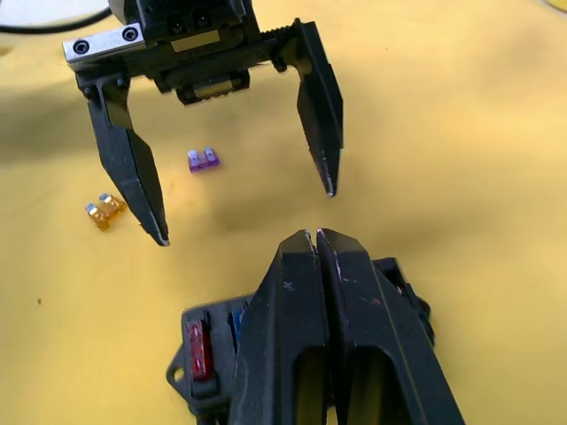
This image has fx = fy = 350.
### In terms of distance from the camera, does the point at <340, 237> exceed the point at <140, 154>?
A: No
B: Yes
A: No

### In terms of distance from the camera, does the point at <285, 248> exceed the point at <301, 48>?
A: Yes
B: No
B: No

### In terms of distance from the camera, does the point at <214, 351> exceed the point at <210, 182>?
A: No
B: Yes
A: No

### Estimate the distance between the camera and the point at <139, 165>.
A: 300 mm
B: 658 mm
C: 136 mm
C: 136 mm

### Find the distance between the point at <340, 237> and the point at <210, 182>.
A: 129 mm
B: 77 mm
A: 129 mm

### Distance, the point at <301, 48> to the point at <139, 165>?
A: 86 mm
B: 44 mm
A: 86 mm

